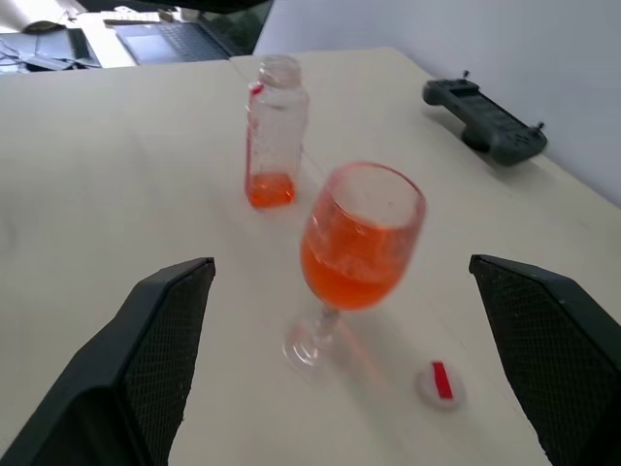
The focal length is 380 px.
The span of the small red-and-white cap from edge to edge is 38 millimeters.
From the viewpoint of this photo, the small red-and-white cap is 304 millimeters away.
